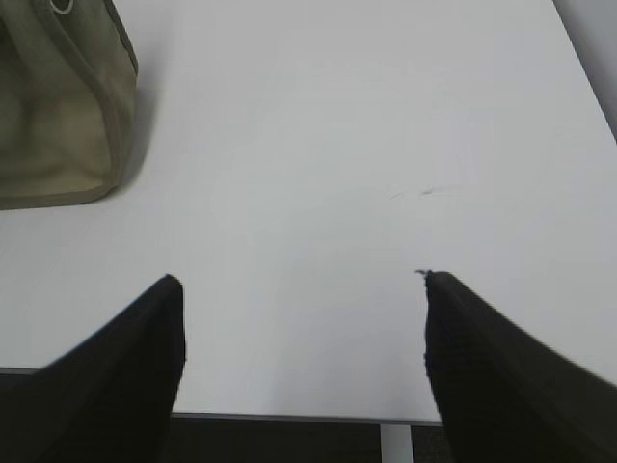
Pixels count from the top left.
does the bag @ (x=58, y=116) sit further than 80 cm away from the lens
no
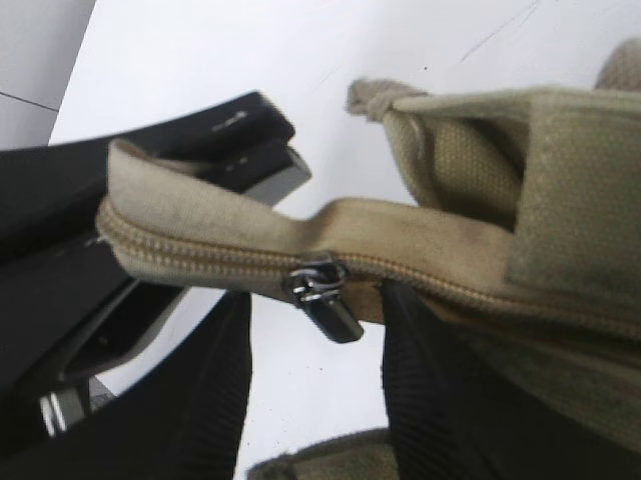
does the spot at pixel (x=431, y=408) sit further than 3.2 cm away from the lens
yes
